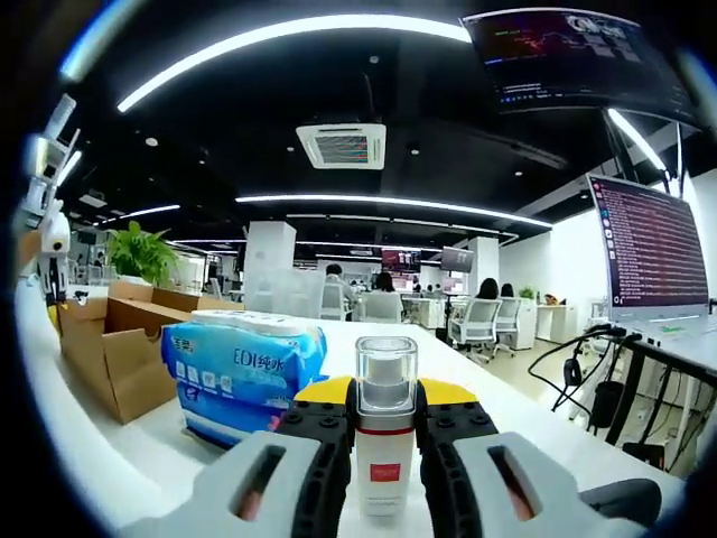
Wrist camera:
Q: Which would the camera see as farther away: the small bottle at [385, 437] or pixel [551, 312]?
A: Pixel [551, 312] is deeper.
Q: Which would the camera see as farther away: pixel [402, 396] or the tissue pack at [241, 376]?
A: The tissue pack at [241, 376] is deeper.
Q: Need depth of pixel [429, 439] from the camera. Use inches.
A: About 2.5 inches.
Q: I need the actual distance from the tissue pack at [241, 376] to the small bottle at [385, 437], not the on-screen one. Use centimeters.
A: It comes to 11.4 centimeters.
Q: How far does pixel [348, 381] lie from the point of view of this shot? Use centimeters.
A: About 10.4 centimeters from the camera.
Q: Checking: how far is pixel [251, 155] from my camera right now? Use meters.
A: Close to 2.665 meters.
